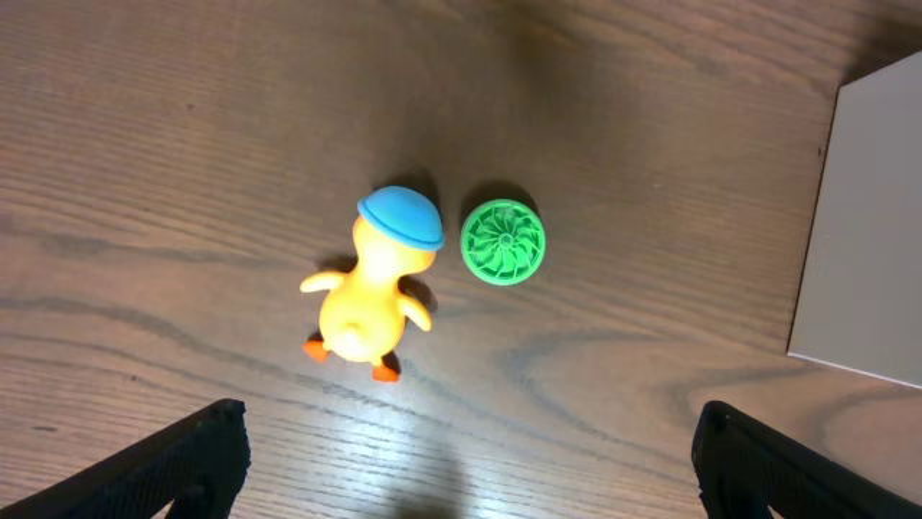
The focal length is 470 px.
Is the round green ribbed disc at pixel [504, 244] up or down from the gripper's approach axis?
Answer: down
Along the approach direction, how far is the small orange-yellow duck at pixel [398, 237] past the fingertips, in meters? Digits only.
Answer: 0.164
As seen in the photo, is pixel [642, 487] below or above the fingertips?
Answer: below
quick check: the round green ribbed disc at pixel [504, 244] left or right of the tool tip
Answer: right
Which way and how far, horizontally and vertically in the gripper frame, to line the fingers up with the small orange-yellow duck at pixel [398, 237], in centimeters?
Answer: 3.5 left, 2.9 down
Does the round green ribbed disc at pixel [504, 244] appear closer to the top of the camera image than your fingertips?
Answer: yes
